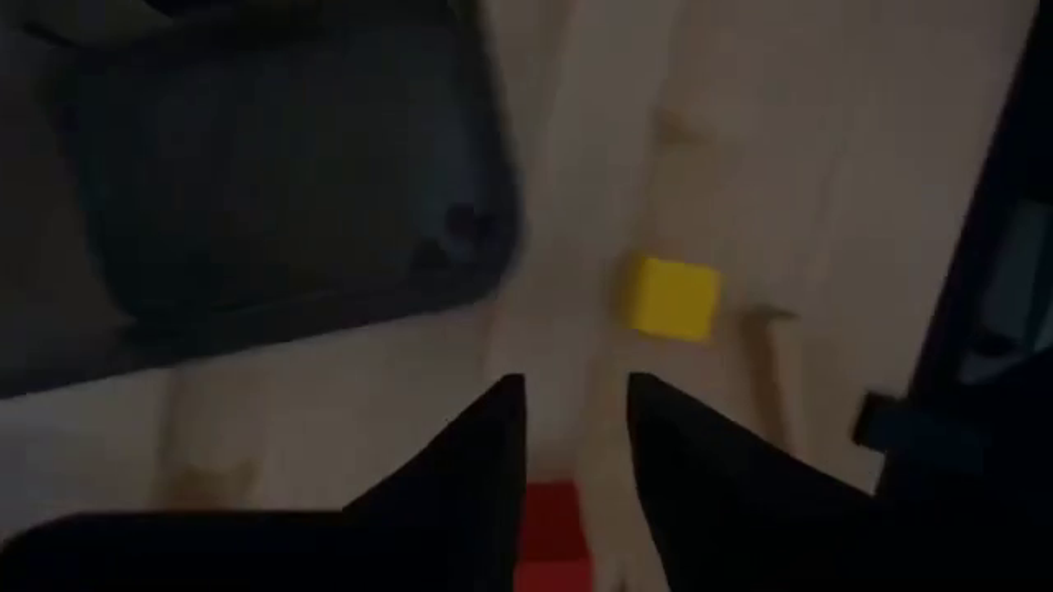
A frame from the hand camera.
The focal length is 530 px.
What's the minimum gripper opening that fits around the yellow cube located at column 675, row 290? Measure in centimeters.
About 3.5 cm.

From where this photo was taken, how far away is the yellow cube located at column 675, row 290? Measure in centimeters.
About 21.7 cm.

